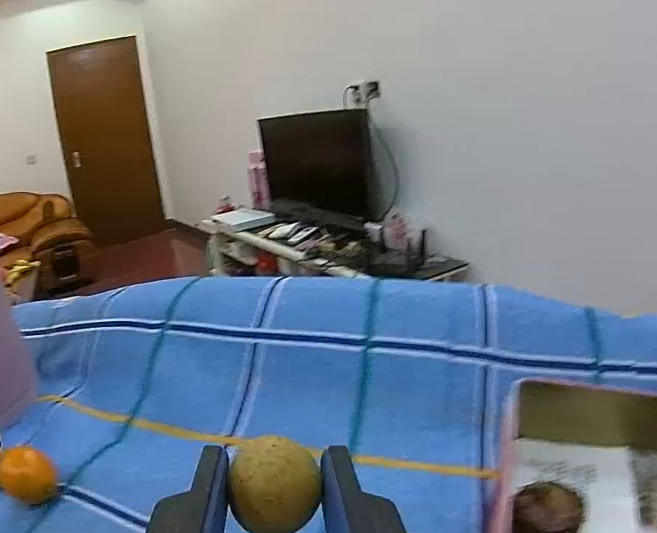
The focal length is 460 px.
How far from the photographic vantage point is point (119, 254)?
3.792 metres

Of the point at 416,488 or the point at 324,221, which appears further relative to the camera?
the point at 324,221

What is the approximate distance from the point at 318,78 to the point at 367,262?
39.67 inches

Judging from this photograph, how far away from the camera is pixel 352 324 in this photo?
1.013ft

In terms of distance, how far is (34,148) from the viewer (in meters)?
3.521

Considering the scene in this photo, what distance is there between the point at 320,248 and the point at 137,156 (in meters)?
3.143

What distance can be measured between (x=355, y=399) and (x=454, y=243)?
1.419 meters

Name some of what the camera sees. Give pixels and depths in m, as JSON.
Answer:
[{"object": "round tan-green fruit", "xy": [275, 485], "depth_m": 0.103}]

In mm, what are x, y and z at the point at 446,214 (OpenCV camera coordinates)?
(432, -198, 1620)

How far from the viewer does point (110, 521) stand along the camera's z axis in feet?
0.640

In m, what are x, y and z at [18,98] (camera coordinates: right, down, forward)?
(-2.786, -1.731, 3.327)

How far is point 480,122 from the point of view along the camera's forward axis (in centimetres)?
139.4

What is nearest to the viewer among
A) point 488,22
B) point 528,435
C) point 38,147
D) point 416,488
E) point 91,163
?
point 416,488

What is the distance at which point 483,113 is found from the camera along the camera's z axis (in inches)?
54.13

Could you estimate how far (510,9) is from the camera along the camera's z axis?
115.9 cm

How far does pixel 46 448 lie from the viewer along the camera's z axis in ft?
0.827

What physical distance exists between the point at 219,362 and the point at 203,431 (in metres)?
0.054

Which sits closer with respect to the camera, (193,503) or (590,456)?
(193,503)
